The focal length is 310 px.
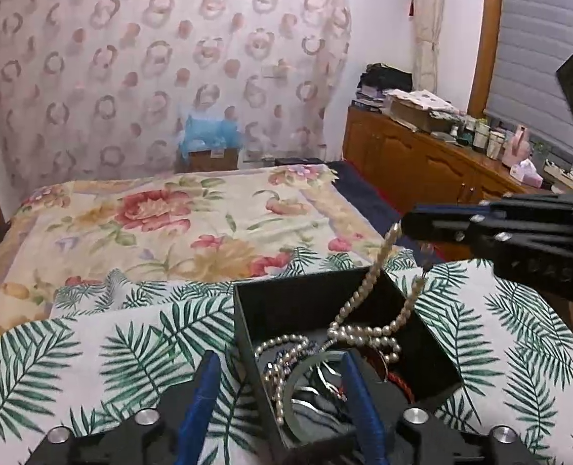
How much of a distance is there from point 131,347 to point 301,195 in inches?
40.40

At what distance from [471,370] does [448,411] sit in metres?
0.057

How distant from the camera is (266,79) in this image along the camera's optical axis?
185.1 centimetres

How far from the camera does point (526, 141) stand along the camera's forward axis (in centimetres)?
118.2

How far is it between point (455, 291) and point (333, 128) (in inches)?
80.70

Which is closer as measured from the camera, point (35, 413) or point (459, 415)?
point (35, 413)

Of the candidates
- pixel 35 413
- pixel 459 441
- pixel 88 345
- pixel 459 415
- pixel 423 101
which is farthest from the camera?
pixel 423 101

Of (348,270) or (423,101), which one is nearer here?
(348,270)

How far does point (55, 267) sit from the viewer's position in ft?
2.218

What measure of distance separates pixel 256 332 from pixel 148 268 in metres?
0.590

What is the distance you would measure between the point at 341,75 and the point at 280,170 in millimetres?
1153

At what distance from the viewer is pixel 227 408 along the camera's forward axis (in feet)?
0.636

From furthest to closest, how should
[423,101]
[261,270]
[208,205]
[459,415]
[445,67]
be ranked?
[445,67]
[423,101]
[208,205]
[261,270]
[459,415]

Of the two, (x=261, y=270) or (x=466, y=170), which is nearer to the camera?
(x=261, y=270)

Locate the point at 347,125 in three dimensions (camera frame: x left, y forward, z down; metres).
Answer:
(-0.451, 2.215, -0.810)

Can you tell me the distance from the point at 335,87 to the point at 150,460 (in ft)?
7.493

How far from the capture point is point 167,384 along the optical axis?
204 mm

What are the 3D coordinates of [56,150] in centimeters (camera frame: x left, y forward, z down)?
(142.0, 151.6, -58.1)

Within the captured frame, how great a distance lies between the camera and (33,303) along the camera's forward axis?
541 mm

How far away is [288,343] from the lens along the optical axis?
0.247 metres

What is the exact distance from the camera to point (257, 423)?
0.609 ft

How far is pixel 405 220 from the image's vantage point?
17.7cm

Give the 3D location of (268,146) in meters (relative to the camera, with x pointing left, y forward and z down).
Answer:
(0.123, 2.070, -0.586)
